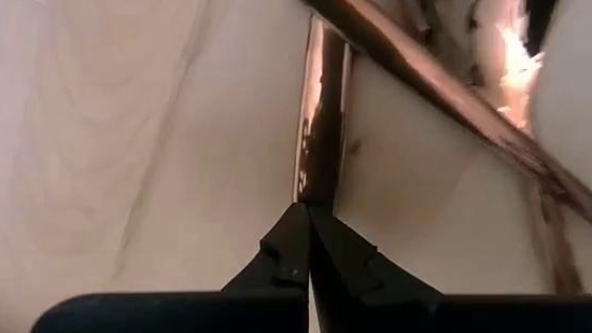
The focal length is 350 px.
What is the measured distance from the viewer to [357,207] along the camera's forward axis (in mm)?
111

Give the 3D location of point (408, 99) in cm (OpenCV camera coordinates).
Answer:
(3.2, -1.9, 9.9)

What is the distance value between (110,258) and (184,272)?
2.9 cm

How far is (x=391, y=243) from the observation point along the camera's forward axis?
0.370 ft

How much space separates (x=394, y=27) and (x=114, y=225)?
11.3 centimetres

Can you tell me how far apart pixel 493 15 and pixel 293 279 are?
82 mm

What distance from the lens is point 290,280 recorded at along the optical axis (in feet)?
0.201

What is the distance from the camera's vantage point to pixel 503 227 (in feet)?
0.349

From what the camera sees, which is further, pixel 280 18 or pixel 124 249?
pixel 124 249

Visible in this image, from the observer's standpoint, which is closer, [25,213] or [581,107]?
[581,107]

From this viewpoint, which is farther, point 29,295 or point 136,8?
point 29,295

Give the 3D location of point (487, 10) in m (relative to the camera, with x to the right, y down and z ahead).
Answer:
(0.049, -0.040, 0.089)

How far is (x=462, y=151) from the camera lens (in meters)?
0.101

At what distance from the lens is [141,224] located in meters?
0.123

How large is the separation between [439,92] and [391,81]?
0.013 metres

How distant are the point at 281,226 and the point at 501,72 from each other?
0.231ft

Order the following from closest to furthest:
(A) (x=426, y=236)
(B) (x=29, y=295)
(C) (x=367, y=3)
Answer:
(C) (x=367, y=3) → (A) (x=426, y=236) → (B) (x=29, y=295)

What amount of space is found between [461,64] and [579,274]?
0.075 meters

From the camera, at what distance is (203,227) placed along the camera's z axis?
0.120m

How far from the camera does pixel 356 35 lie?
92 mm

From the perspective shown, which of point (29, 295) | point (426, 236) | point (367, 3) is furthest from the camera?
point (29, 295)

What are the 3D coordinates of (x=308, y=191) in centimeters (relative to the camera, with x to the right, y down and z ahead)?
(0.4, 0.8, 10.8)

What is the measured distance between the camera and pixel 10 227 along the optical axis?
5.13 inches
